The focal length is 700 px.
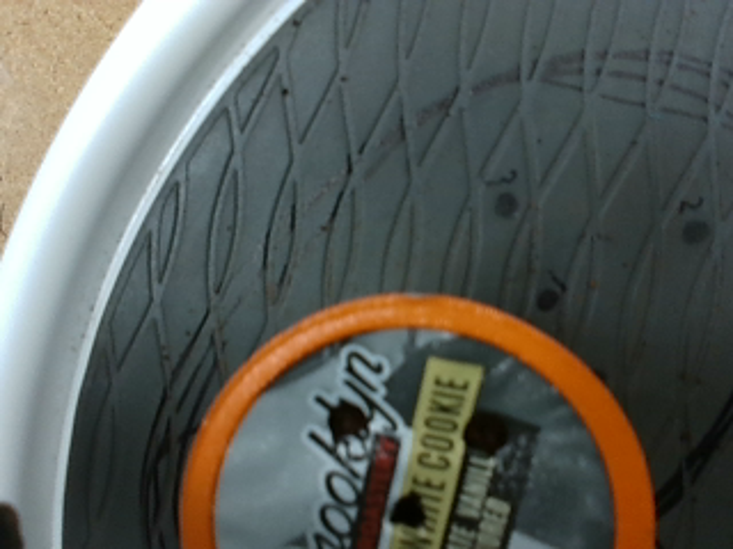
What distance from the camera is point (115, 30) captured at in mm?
293

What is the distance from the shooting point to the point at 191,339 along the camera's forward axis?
0.121 metres

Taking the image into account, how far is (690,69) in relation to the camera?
0.112 m

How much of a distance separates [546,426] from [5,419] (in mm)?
89

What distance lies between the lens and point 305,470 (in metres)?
0.078

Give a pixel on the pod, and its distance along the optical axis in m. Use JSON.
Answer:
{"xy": [413, 454], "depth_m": 0.078}

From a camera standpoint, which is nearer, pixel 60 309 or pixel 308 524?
pixel 308 524

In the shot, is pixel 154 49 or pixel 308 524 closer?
pixel 308 524

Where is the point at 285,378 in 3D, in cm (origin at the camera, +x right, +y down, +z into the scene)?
(-1.0, 1.1, 7.5)

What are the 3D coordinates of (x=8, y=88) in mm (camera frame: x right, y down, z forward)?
(-157, -79, 299)

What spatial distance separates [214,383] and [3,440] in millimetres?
35

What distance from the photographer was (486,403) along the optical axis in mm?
76

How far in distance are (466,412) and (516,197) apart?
4.9 cm

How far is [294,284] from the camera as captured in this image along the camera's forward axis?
119mm

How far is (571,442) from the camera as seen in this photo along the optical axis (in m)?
0.075

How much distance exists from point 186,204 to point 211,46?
0.086 ft

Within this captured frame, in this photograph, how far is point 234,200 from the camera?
11.8cm
